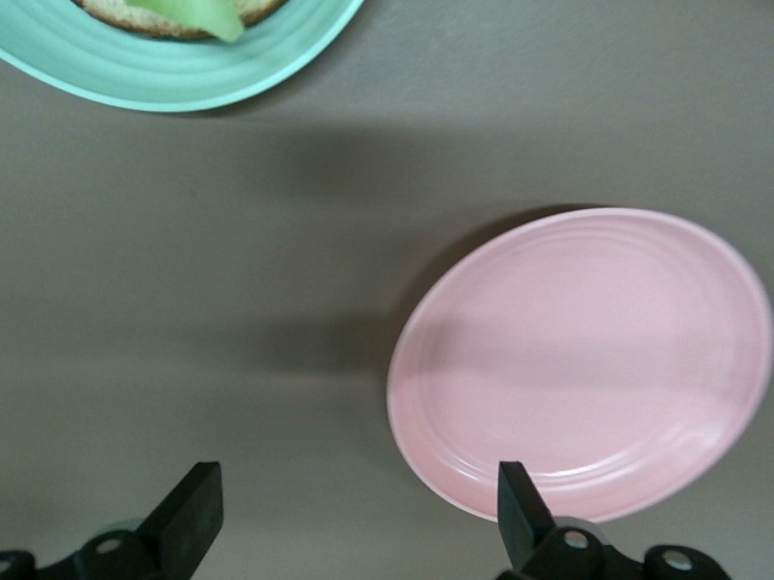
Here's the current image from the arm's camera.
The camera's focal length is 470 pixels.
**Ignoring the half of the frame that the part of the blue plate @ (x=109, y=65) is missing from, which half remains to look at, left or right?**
left

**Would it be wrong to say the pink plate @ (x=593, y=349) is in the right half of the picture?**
no

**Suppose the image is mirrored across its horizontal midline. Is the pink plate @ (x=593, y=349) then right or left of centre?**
right

